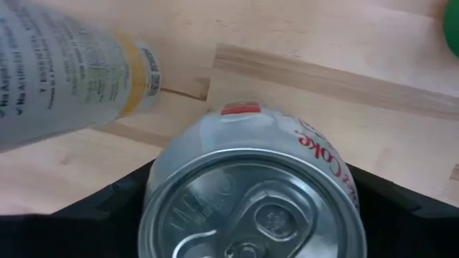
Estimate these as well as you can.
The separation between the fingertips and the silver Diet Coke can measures forty-one millimetres.
